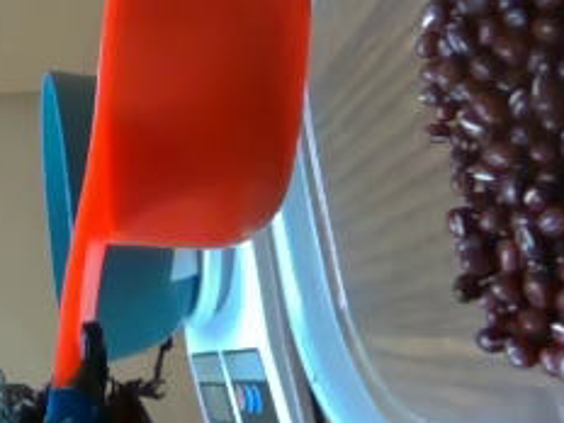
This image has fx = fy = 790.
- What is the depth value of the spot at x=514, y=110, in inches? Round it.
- Roughly 7 inches.
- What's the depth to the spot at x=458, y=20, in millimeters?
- Roughly 181 millimeters.
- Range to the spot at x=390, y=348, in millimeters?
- Roughly 310 millimeters.
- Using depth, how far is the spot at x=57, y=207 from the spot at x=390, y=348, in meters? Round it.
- Roughly 0.26 meters.
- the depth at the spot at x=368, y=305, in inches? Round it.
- Roughly 13 inches.
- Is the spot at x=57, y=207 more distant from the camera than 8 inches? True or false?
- True.
